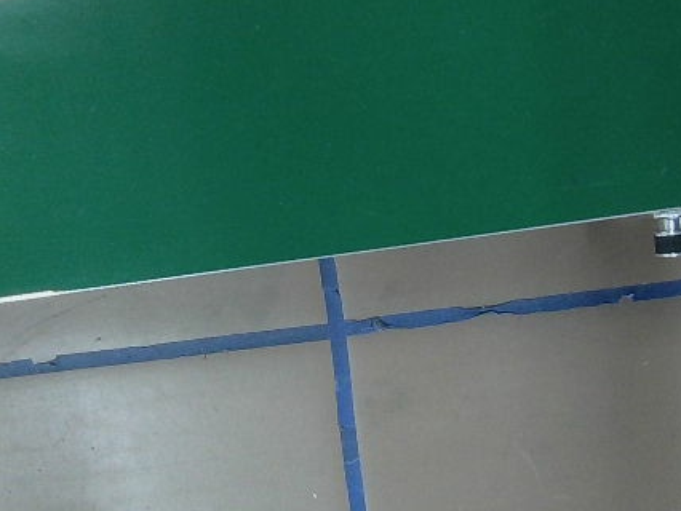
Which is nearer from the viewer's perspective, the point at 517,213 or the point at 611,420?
the point at 517,213

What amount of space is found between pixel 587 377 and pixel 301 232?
209 mm

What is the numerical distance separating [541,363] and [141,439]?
254 millimetres

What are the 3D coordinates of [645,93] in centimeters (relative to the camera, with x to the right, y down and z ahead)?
(15.1, -8.0, 37.6)

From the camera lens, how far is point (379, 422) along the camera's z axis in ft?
1.50

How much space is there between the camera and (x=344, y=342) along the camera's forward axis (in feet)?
1.50

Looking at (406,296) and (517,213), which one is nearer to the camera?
(517,213)

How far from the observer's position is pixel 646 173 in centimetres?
37.5

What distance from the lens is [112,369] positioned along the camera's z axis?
457 mm

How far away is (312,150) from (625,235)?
20.4 centimetres

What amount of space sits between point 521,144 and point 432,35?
70 mm

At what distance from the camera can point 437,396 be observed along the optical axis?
0.46 m

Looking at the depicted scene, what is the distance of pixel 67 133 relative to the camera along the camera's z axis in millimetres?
378

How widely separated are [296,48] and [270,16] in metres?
0.02

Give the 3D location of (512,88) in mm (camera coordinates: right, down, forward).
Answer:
(85, -83, 376)

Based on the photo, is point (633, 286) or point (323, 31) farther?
point (633, 286)

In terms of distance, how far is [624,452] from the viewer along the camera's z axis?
460 millimetres

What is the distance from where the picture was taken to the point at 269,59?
1.236 feet

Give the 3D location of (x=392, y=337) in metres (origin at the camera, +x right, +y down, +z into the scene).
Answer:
(0.032, 0.051, 0.455)

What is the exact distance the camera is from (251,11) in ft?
1.23

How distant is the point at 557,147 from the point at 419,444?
0.656 feet
